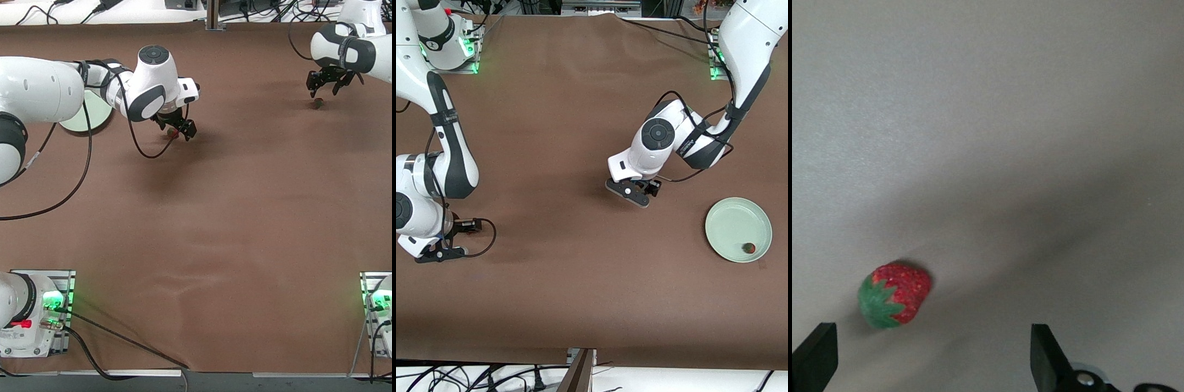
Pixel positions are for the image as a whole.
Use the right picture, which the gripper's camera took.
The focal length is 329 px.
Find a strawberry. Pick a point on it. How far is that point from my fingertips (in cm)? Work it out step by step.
Where the fingertips would meet: at (934, 331), depth: about 16.4 cm
Strawberry: at (895, 294), depth: about 17.0 cm
Forward = object depth - fingertip depth = 17.0 - 16.4 = 0.6 cm
Right of the fingertips: about -2.1 cm
Down from the fingertips: about -1.7 cm
Distance = sqrt(forward^2 + right^2 + down^2) = sqrt(0.6^2 + (-2.1)^2 + (-1.7)^2) = 2.8 cm
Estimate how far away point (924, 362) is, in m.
0.190
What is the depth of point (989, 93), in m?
0.178
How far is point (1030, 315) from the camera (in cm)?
19.2
